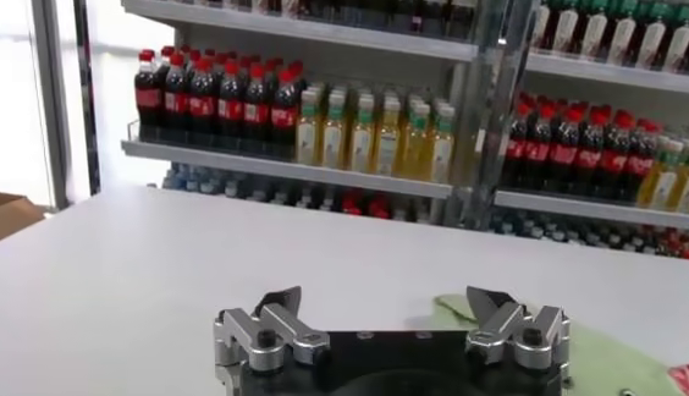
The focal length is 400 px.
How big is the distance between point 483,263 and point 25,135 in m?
2.18

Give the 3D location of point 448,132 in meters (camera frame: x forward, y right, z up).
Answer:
(1.052, 0.277, 0.172)

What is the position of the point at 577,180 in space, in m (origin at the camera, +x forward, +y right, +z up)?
(1.073, 0.639, 0.049)

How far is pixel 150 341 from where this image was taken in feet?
1.08

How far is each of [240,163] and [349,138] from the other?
300mm

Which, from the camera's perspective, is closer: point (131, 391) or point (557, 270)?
point (131, 391)

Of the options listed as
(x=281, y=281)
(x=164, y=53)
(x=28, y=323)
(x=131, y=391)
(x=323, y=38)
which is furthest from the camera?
(x=164, y=53)

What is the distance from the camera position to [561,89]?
4.308 ft

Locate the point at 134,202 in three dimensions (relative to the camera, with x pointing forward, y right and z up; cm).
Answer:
(56.8, -28.9, -0.6)

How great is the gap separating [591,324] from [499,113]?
596mm

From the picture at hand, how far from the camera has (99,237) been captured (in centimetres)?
46.8

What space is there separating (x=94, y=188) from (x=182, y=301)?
837 mm

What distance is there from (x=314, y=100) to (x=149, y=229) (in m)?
0.64

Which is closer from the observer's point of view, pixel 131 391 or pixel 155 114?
pixel 131 391

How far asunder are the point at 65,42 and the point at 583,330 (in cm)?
214.2

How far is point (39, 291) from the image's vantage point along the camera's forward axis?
1.219 ft

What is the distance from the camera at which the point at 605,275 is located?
52.3 centimetres

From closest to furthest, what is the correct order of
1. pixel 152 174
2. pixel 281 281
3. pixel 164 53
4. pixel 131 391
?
1. pixel 131 391
2. pixel 281 281
3. pixel 164 53
4. pixel 152 174

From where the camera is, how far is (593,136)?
103.5cm

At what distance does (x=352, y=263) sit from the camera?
0.48 metres

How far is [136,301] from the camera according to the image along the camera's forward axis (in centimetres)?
37.5

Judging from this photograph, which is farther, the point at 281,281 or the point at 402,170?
the point at 402,170

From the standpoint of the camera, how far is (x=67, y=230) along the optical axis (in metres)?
0.48
